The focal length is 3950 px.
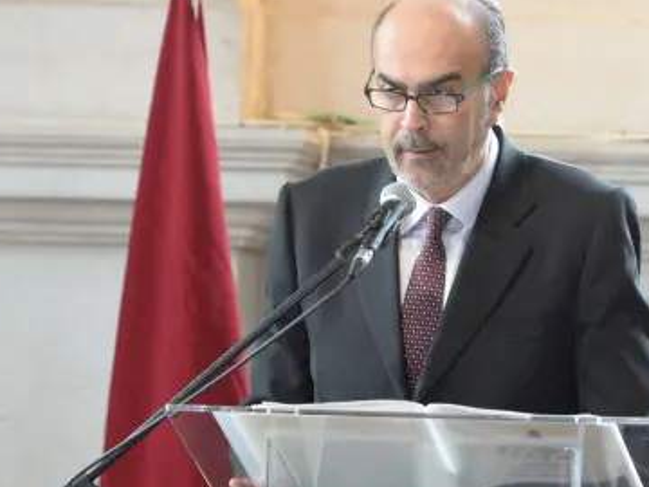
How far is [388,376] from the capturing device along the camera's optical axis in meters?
5.93

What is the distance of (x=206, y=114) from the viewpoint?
8.06 meters

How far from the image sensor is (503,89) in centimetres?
600

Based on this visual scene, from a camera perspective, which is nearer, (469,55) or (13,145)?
(469,55)

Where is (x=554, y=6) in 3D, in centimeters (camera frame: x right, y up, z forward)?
(55, 57, 948)

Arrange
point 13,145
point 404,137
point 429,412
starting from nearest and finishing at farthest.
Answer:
1. point 429,412
2. point 404,137
3. point 13,145

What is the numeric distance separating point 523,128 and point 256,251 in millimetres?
724

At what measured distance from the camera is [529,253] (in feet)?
19.6

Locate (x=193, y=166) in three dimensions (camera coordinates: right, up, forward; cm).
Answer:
(-26, 15, 800)

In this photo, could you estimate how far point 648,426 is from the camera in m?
4.67

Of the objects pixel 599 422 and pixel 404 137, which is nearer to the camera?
pixel 599 422

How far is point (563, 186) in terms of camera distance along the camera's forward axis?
20.1 ft

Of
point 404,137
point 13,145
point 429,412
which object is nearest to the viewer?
point 429,412

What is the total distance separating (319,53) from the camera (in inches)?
379

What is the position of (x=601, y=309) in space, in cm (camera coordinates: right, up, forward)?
(42, -10, 597)

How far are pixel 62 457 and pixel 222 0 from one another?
3.72 ft

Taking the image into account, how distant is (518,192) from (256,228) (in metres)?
3.03

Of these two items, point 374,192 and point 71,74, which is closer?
point 374,192

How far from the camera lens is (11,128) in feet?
29.8

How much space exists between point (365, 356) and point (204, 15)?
128 inches

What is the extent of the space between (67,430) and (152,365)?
1439 millimetres

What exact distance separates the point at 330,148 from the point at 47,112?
66 centimetres

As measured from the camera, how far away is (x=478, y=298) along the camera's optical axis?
5914 millimetres
